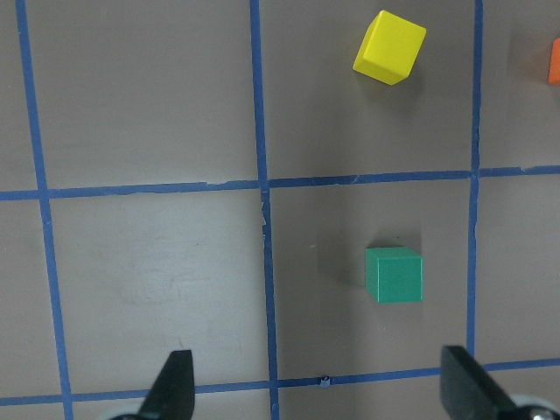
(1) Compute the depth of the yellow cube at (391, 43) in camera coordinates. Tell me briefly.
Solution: I'd say 39.0 centimeters.
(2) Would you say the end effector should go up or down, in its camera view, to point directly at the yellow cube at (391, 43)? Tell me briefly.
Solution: Up, in the camera frame.
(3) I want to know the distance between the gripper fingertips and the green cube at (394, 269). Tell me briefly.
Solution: Around 27.8 centimeters to the green cube at (394, 269).
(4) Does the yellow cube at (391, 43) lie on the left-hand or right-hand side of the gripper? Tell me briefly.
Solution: That's right.
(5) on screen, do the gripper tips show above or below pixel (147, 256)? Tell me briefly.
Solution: The gripper tips appear below pixel (147, 256) in the shot.
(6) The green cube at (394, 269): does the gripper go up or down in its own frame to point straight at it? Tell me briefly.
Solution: Move down.
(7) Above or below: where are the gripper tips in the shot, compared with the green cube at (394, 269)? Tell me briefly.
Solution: The gripper tips appear below the green cube at (394, 269) in the shot.
